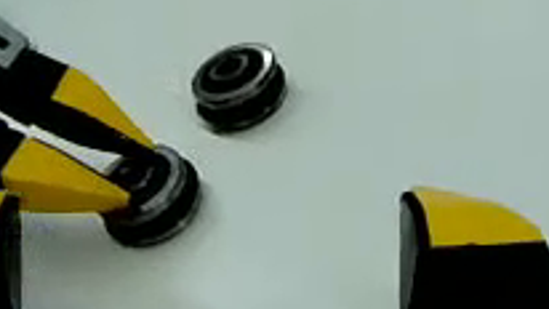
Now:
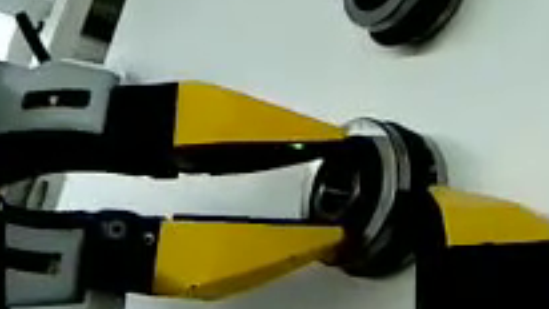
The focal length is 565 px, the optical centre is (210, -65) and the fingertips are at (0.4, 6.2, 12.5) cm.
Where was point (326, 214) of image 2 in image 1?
[122, 185]
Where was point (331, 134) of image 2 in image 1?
[146, 143]
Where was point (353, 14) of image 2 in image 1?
[195, 87]
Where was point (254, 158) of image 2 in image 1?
[88, 133]
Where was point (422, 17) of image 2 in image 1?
[234, 115]
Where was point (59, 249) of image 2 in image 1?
out of view
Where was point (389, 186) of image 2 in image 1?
[169, 189]
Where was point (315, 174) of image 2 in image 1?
[118, 160]
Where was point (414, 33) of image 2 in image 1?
[224, 121]
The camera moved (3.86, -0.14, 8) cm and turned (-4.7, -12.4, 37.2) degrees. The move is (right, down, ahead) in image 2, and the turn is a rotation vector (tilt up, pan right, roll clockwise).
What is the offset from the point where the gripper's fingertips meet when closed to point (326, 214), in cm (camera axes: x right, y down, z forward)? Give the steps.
Match in image 1: (122, 185)
Lens distortion: significant, but it mostly cancels in the depth
Corrected for the turn = (122, 185) rotated by (4.7, 12.4, -37.2) degrees = (390, 102)
Shift in y = 102 − 214 = -112 px
Pixels from centre = 102 − (-65) = 167 px
Depth = (focal length × move down − pixels from centre × move ahead) / shift = (565 × (-0.14) − 167 × 8) / (-112) = (-79.1 − 1336) / (-112) = -1415.1 / (-112) = 12.6 cm
Right of the camera ≈ 2.9 cm
Down from the camera ≈ 6.9 cm
From the fingertips = (right, down, depth) − fingertips = (2.9, 6.9, 12.6) − (0.4, 6.2, 12.5) = (2.5, 0.7, 0.1) cm
Between the fingers? maybe
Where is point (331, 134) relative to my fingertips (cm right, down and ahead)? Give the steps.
Match in image 1: (146, 143)
Lens distortion: significant, but it mostly cancels in the depth
Corrected for the turn = (146, 143) rotated by (4.7, 12.4, -37.2) degrees = (385, 57)
Shift in y = 57 − 134 = -77 px
Pixels from centre = 57 − (-65) = 122 px
Depth = (focal length × move down − pixels from centre × move ahead) / shift = (565 × (-0.14) − 122 × 8) / (-77) = (-79.1 − 976) / (-77) = -1055.1 / (-77) = 13.7 cm
Right of the camera ≈ 3.1 cm
Down from the camera ≈ 5.2 cm
From the fingertips = (right, down, depth) − fingertips = (3.1, 5.2, 13.7) − (0.4, 6.2, 12.5) = (2.7, -1.0, 1.2) cm
Between the fingers? maybe
